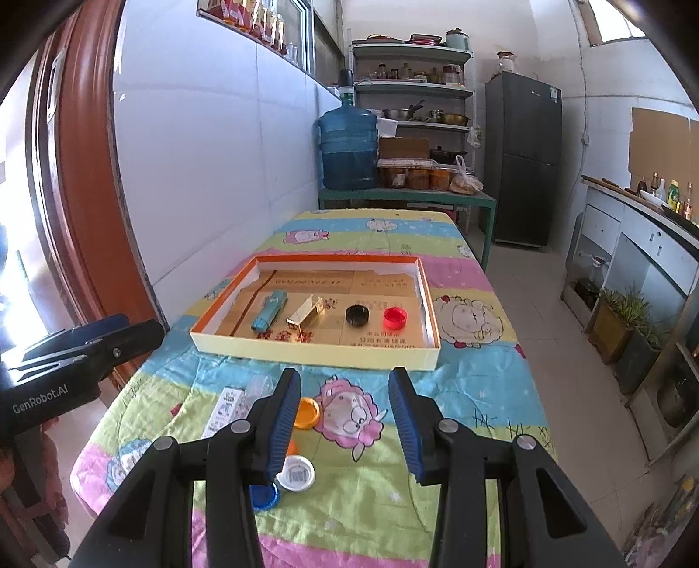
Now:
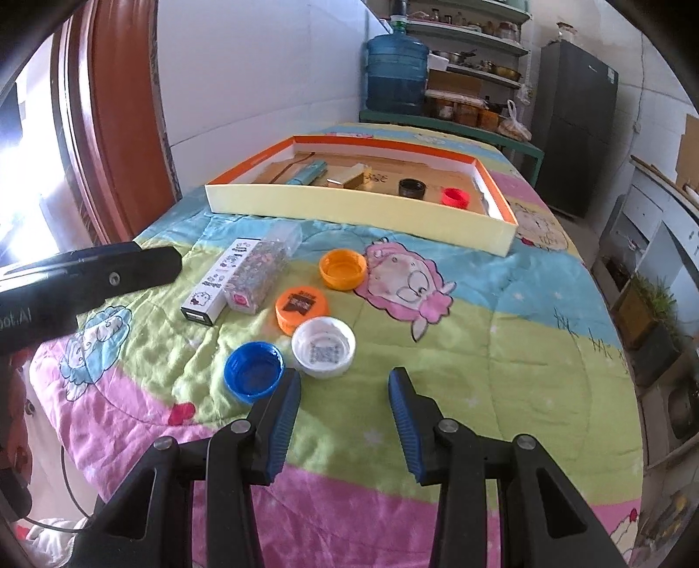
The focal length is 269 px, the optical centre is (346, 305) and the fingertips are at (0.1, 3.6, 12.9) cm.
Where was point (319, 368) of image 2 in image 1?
[295, 485]
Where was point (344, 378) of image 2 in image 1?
[311, 489]
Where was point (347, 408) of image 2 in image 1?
[314, 507]
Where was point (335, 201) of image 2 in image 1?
[293, 351]
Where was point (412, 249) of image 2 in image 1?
[356, 383]
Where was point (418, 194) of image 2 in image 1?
[362, 320]
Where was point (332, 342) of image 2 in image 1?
[301, 468]
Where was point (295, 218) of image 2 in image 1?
[265, 361]
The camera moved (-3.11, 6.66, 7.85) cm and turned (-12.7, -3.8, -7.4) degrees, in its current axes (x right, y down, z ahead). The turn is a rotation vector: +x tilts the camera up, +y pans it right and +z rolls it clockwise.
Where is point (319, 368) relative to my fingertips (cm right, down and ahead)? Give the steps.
Match in image 1: (295, 485)
Lens distortion: too large to triangulate
Depth ~ 12.1 cm
Right of the camera = (x - centre x) * depth / focal length = (319 - 346) * 12.1 / 269 = -1.2 cm
Down from the camera = (y - centre y) * depth / focal length = (368 - 305) * 12.1 / 269 = 2.8 cm
From the fingertips = (right, down, depth) - fingertips = (-1.2, 2.8, 12.1) - (0.1, 3.6, 12.9) = (-1.3, -0.8, -0.8) cm
Would the fingertips close on that exact spot? yes
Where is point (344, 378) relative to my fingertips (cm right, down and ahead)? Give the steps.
Match in image 1: (311, 489)
Lens distortion: too large to triangulate
Depth ~ 13.0 cm
Right of the camera = (x - centre x) * depth / focal length = (344 - 346) * 13.0 / 269 = -0.1 cm
Down from the camera = (y - centre y) * depth / focal length = (378 - 305) * 13.0 / 269 = 3.5 cm
From the fingertips = (right, down, depth) - fingertips = (-0.1, 3.5, 13.0) - (0.1, 3.6, 12.9) = (-0.2, -0.1, 0.1) cm
Would the fingertips close on that exact spot? yes
